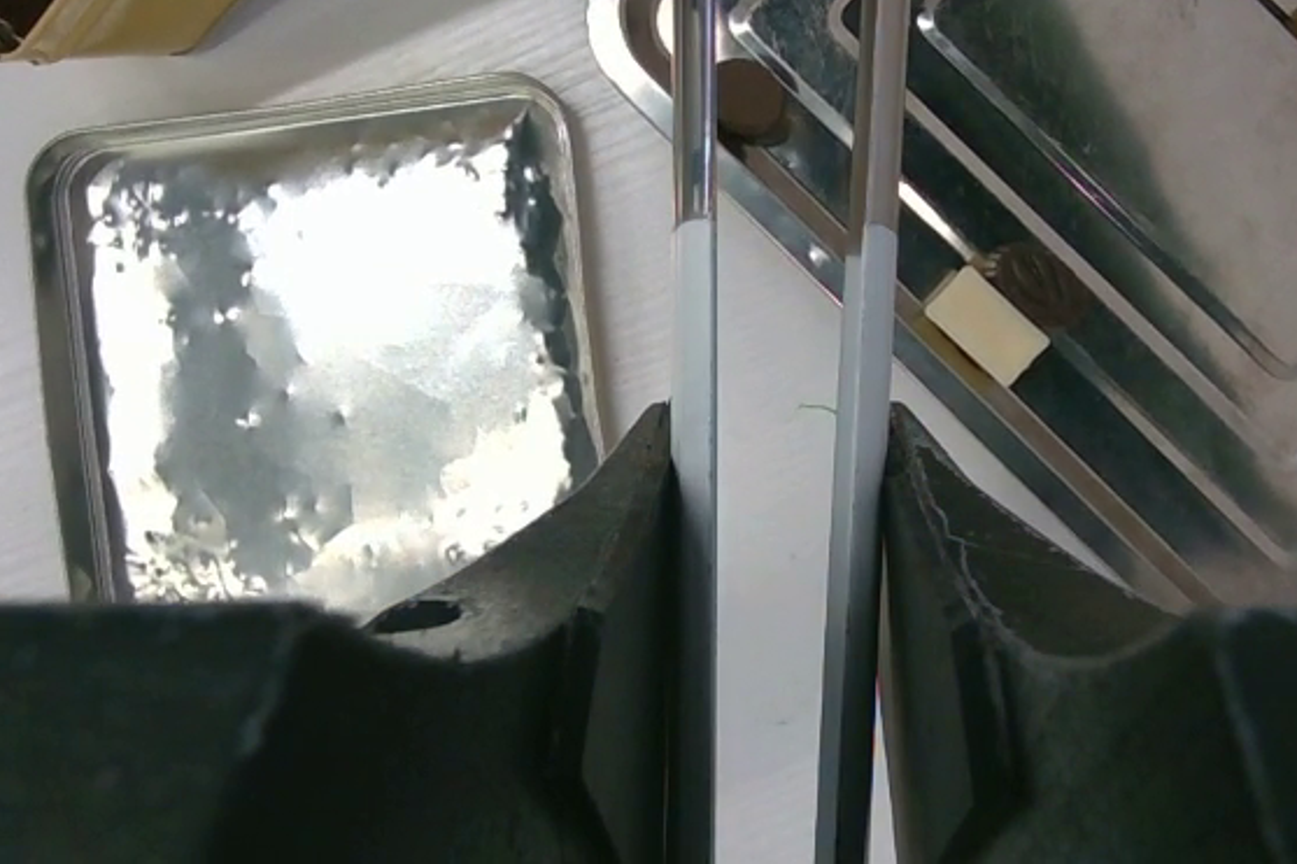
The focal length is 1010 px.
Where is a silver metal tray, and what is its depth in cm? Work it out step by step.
Position in the image: (320, 387)
Edge pixels: (46, 397), (586, 324)
Size in pixels = √((586 − 46)² + (397 − 324)²) = 545 px
Actual size ≈ 18.8 cm
Distance from the camera = focal length × actual size ÷ size in pixels = 1010 × 18.8 ÷ 545 = 34.8 cm
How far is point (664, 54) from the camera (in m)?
0.338
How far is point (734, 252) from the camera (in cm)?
33.9
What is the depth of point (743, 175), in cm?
33.1
